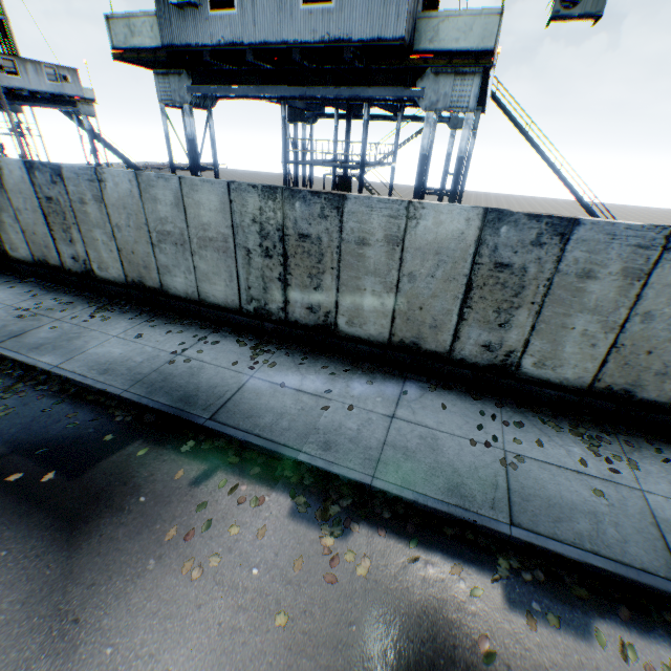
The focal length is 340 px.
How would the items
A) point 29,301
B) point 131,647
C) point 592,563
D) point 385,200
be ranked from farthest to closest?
point 29,301, point 385,200, point 592,563, point 131,647

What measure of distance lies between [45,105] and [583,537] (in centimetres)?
3893

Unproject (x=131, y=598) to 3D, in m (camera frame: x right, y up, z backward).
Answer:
(-2.24, -2.88, -3.68)

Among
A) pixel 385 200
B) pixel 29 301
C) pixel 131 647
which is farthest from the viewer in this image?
pixel 29 301

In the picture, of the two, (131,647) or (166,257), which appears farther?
(166,257)

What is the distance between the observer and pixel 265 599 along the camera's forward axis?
3.73 m

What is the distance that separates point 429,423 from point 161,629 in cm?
452

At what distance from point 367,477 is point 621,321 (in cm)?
477

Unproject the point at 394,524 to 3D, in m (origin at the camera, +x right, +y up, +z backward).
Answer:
(0.80, -2.56, -4.54)

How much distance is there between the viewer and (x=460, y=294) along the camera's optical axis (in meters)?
6.12

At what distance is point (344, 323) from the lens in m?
7.30

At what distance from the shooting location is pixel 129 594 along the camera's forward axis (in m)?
3.70

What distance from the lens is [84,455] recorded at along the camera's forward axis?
17.2 feet

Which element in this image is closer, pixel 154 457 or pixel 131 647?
pixel 131 647

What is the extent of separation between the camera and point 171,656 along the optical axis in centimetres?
328

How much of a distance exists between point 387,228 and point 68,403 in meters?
6.70

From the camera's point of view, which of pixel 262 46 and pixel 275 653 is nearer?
pixel 275 653

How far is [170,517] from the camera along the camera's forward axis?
4469 millimetres

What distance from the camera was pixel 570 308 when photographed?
5586 millimetres

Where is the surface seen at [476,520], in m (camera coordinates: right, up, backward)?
(1.87, -2.45, -4.44)

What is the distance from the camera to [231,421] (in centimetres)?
575

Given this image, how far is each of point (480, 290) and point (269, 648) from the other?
5.73 m

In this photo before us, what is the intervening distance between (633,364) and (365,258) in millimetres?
4917
